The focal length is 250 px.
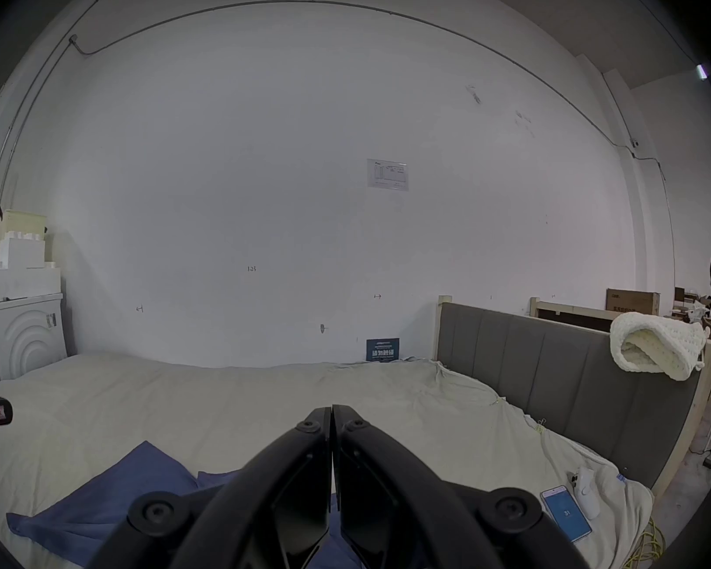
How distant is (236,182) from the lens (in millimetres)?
1071

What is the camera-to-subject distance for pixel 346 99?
1174 mm

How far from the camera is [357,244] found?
1.209m

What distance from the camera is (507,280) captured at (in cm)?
142.1

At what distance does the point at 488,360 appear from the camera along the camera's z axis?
2.652 ft

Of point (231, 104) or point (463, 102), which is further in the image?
point (463, 102)

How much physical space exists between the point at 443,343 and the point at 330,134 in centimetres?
119.9

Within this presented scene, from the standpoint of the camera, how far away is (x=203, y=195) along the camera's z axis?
1036 millimetres

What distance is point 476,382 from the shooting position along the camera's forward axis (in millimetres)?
786

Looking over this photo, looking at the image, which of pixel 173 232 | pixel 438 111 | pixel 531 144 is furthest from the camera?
pixel 531 144

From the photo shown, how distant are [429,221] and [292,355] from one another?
3.255ft

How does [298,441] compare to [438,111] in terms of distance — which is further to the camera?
[438,111]

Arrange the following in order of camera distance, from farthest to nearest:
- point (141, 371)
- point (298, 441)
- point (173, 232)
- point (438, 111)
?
point (438, 111) > point (173, 232) > point (141, 371) > point (298, 441)

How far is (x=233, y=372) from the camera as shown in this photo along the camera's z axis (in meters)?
0.949

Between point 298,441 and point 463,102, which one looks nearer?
point 298,441

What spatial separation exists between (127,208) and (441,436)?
172.5 cm

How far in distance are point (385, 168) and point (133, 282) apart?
1469 millimetres

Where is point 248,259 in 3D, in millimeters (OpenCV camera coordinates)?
(-501, -125, 1097)

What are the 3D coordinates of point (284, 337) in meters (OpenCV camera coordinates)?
(-0.340, 0.252, 1.138)

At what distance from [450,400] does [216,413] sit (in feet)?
2.484

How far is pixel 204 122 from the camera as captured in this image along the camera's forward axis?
3.310 feet

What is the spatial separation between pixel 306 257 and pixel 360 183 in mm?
471

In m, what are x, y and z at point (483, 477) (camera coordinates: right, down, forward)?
(0.285, 0.401, 0.377)
